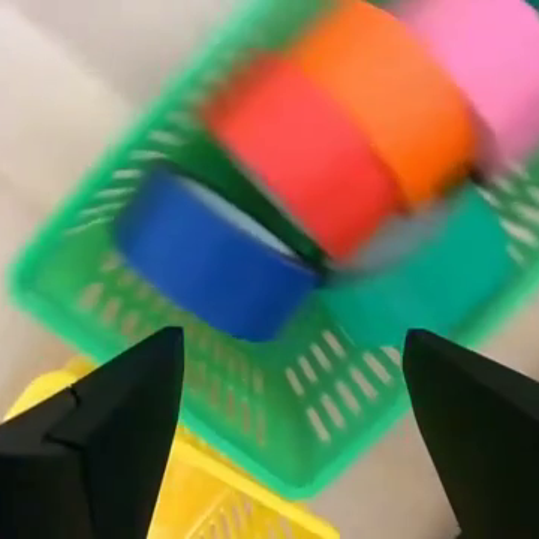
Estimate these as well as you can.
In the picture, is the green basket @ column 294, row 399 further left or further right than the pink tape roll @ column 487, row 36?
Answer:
left
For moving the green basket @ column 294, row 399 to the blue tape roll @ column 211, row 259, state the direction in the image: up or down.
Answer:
up
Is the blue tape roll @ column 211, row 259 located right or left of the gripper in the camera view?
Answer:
left
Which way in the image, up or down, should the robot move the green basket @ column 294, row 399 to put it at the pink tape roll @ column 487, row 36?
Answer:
up
